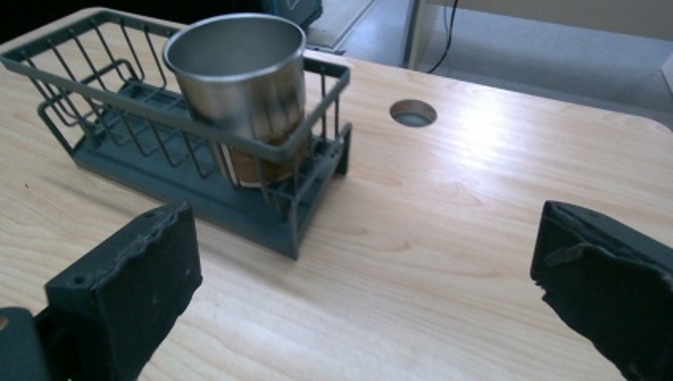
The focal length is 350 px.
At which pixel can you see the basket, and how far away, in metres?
(119, 151), 0.296 metres

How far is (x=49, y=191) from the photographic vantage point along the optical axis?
29.3 centimetres

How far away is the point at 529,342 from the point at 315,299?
13.6 centimetres

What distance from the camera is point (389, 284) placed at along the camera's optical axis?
0.776 feet

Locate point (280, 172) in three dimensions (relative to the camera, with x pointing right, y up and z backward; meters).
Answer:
(-0.036, 0.012, -0.226)

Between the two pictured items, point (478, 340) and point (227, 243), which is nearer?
point (478, 340)

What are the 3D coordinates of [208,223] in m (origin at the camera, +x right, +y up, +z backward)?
(-0.100, -0.026, -0.271)

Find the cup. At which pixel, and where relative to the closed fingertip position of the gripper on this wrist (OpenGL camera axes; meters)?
(238, 88), offset (-0.056, 0.057, -0.056)

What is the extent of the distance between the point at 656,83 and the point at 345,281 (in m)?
2.107

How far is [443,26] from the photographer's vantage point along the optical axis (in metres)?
1.974

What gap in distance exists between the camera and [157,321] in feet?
0.233

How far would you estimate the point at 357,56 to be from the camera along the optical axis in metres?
1.754

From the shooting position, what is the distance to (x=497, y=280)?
9.41 inches

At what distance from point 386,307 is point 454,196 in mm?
117

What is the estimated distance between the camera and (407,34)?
1604 millimetres

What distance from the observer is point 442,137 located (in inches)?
13.36

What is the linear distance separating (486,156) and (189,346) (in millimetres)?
286

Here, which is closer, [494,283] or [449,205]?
[494,283]

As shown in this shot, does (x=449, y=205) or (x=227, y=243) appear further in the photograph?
(x=449, y=205)
